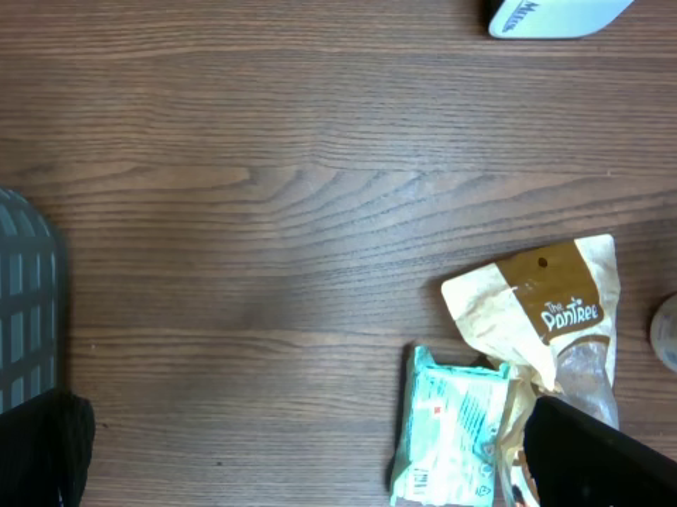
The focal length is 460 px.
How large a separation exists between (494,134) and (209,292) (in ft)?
0.815

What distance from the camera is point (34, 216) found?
0.278 meters

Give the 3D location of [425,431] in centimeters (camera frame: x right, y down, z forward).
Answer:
(6.2, 12.9, 33.5)

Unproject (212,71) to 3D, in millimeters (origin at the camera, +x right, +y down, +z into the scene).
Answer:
(-95, -137, 336)

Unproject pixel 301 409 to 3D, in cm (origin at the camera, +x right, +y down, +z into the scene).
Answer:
(-2.9, 11.9, 34.9)

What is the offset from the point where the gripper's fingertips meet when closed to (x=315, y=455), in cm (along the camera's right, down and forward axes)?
(-1.0, 12.2, 25.6)

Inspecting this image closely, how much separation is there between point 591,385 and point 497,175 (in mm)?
166

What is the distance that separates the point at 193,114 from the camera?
1.100 ft

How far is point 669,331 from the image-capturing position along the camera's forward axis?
13.65 inches

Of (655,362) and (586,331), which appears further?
(655,362)

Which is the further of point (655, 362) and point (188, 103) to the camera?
point (655, 362)

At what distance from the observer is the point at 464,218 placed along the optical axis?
14.14 inches

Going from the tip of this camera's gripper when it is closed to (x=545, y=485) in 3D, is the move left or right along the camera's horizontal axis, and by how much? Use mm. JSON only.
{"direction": "right", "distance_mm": 48}

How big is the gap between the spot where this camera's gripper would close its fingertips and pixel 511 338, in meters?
0.247

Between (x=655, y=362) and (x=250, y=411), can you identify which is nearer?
(x=250, y=411)

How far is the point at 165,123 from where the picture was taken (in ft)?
1.092

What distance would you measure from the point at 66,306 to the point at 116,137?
0.132 meters

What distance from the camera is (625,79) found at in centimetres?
37.1

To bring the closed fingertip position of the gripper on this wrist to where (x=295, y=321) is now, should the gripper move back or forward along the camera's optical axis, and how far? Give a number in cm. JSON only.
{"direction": "forward", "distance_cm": 25.2}

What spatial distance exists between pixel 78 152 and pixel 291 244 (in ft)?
0.567

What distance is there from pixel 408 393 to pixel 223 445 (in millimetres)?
146

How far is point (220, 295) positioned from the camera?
1.116ft

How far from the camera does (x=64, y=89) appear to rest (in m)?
0.324

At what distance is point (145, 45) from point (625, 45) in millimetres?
368

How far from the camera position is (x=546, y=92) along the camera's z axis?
364mm
